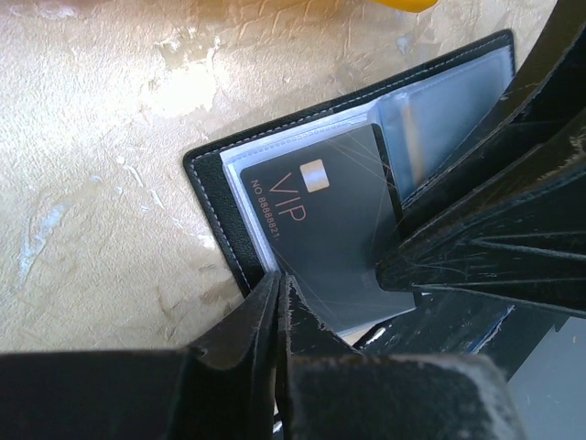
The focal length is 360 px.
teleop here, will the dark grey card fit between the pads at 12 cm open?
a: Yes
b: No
a

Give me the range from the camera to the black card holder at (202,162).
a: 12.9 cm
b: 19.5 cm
a

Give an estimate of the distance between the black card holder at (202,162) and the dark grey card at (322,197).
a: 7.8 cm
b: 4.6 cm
b

